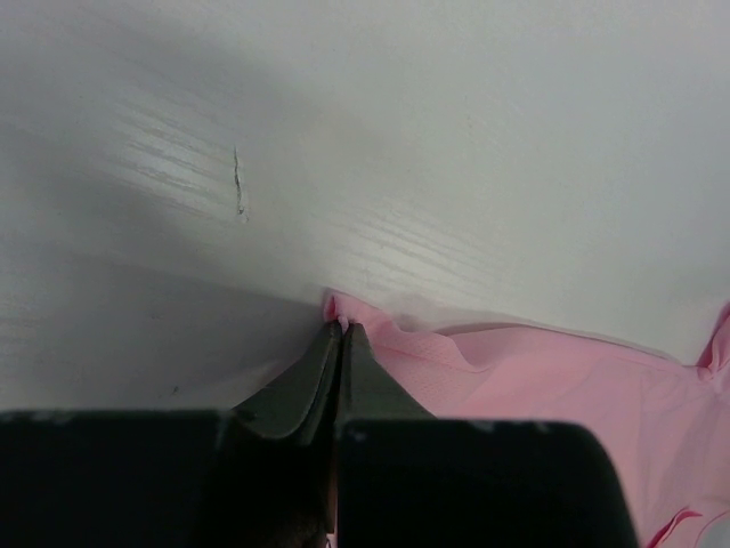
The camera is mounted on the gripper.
Give me the depth of the pink shirt at column 548, row 383. Give it in cm. Digits only.
Answer: 23.6
For the log: distance between the pink shirt at column 548, row 383 and the point at column 378, row 411 (cm)? Digits only.
Answer: 18.8
what depth is the point at column 621, row 424 at
Give it in cm. Digits only.
Answer: 29.9
How far does the point at column 419, row 393 lie from the point of view of this shot (cm)? Digits only.
Answer: 18.2
Work out how far the point at column 621, row 424 is from the point at column 488, row 59. Give it in cm. Digits only.
Answer: 26.0
